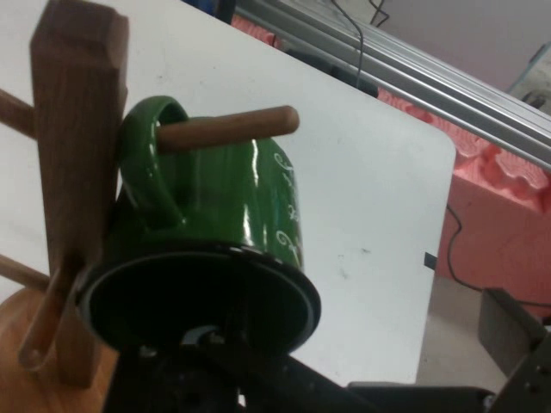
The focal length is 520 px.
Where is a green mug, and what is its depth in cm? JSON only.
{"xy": [203, 253], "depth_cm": 17.2}
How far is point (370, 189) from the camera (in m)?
0.594
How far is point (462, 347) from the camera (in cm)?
122.1
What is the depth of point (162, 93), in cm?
58.1
